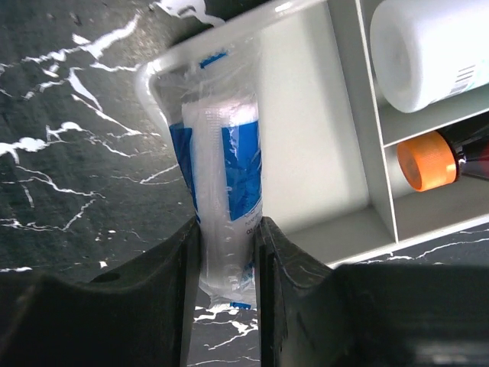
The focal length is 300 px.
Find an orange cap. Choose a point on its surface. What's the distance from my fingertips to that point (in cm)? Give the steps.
Where the fingertips would meet: pixel (228, 220), depth ~ 14.9 cm
Orange cap: pixel (425, 156), depth ~ 14.3 cm
Forward = object depth - fingertip depth = 14.3 - 14.9 = -0.6 cm
Right of the fingertips ~ 9.4 cm
Down from the fingertips ~ -3.1 cm
Total distance = sqrt(forward**2 + right**2 + down**2) = sqrt((-0.6)**2 + 9.4**2 + (-3.1)**2) = 9.9 cm
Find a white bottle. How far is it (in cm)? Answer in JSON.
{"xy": [430, 43], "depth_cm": 10.2}
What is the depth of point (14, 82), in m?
0.14
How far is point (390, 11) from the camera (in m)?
0.11
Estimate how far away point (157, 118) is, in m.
0.12
